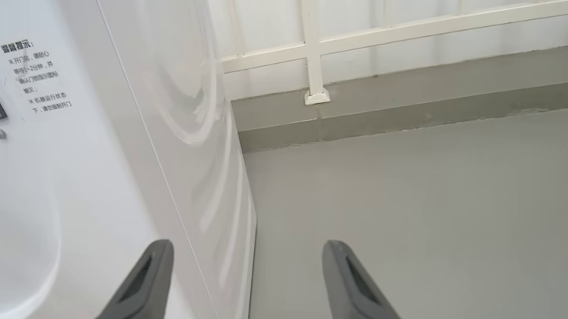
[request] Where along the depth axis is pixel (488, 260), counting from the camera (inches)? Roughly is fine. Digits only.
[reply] 25
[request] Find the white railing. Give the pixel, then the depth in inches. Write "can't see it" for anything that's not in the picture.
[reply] (439, 24), 41 in
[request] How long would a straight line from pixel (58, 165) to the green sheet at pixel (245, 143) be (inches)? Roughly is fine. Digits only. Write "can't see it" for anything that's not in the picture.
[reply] can't see it
